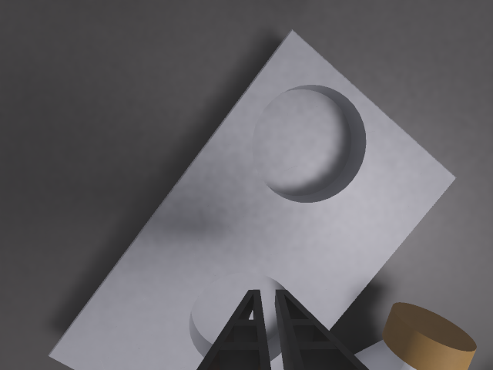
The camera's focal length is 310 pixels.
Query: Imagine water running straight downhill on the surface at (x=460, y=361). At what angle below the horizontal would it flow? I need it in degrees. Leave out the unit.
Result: 6
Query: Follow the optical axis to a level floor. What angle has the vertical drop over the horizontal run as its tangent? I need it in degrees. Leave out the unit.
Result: 78
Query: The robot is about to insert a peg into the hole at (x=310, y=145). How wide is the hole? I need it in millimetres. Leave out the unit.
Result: 46
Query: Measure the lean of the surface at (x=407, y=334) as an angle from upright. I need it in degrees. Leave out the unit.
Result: 22
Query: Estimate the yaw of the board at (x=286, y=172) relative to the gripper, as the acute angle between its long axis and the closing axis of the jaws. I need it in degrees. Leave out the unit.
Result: 53
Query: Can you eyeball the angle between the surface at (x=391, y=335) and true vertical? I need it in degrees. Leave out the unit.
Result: 1
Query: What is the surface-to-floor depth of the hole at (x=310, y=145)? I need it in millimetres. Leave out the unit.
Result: 14
